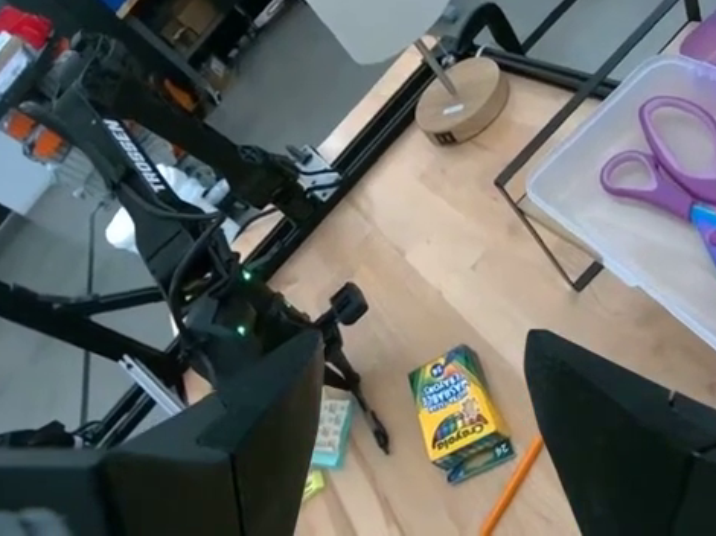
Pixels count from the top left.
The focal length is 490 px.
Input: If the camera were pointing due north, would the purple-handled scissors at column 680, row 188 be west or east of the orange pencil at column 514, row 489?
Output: east
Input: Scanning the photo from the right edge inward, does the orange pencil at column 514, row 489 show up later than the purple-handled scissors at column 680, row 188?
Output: yes
